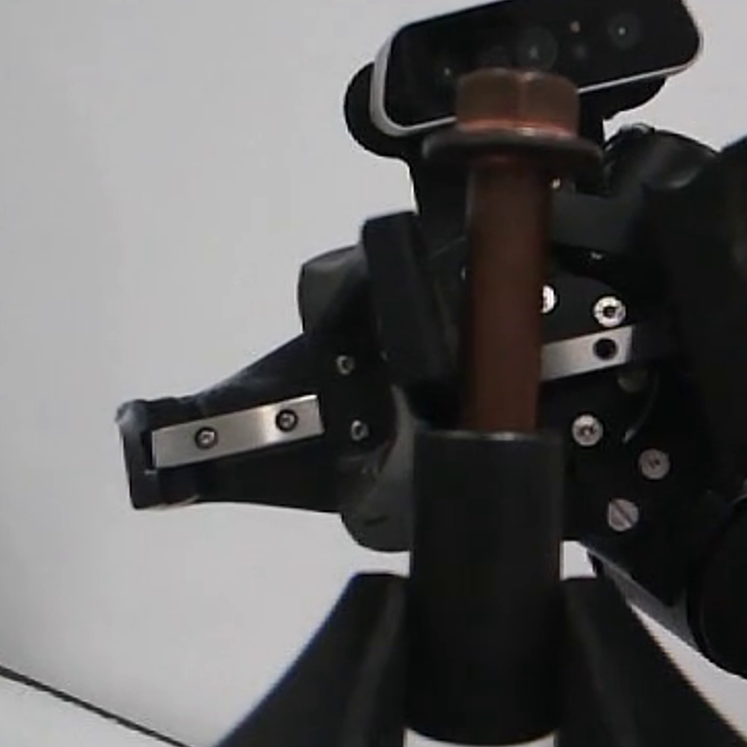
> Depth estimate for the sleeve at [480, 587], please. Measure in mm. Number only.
106
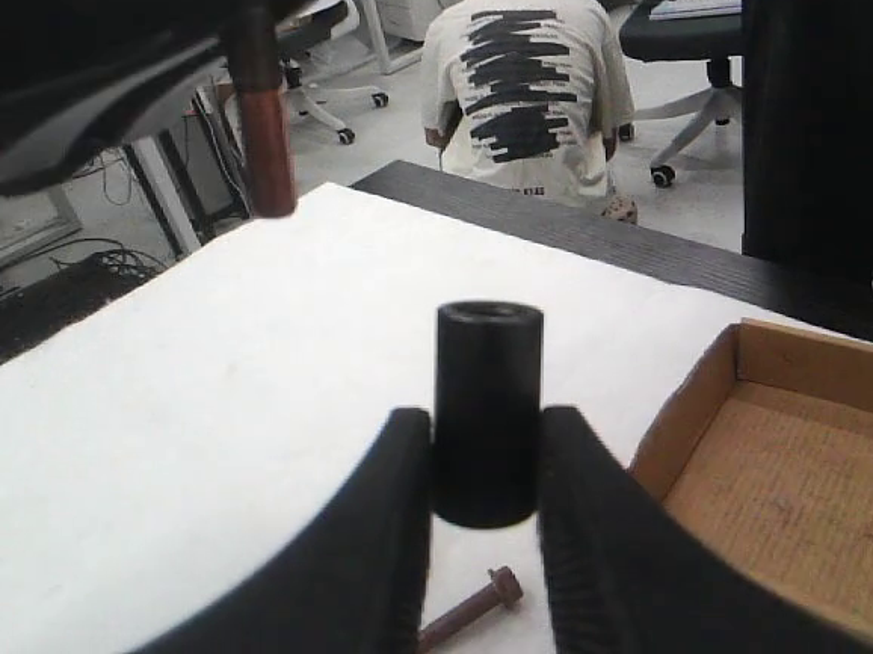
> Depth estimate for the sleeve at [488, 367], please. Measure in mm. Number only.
113
